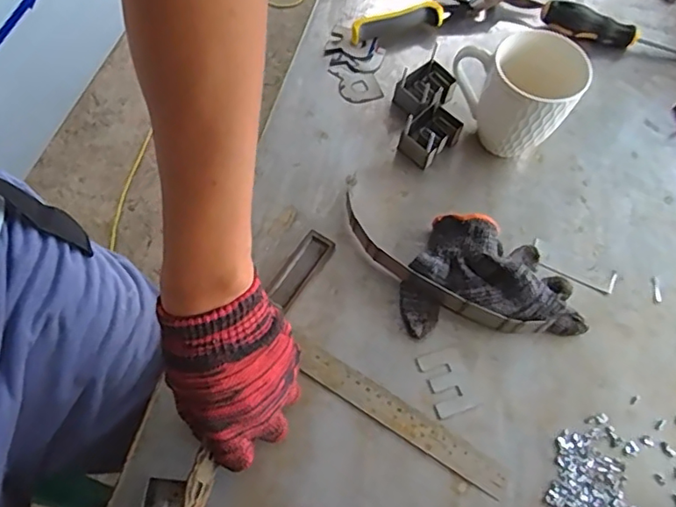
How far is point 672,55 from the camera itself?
0.666 metres

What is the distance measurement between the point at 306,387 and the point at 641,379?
290mm

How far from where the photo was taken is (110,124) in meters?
1.473

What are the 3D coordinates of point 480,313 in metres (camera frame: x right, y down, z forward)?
(0.123, 0.052, 0.492)

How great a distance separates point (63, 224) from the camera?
1.526 ft

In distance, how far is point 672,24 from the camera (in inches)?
27.09

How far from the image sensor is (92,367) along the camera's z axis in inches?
17.87

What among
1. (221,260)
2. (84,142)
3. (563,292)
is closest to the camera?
(221,260)

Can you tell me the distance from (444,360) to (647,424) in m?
0.175

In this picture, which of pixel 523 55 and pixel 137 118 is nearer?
pixel 523 55

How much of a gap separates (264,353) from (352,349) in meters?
0.110

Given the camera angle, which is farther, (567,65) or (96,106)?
(96,106)

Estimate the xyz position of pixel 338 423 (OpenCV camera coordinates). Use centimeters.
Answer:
(0.0, 13.9, 46.3)

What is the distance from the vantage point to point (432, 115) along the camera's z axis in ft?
1.906

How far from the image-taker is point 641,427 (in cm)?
47.9

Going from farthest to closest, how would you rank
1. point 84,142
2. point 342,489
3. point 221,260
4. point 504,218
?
point 84,142
point 504,218
point 342,489
point 221,260

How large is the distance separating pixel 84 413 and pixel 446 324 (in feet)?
1.043

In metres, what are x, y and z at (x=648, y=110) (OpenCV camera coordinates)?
(0.338, -0.156, 0.625)

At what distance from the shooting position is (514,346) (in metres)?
0.500

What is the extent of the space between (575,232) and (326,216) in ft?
0.798

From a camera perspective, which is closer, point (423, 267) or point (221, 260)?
point (221, 260)

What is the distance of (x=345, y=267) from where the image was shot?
521 millimetres

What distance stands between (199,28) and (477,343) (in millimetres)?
347
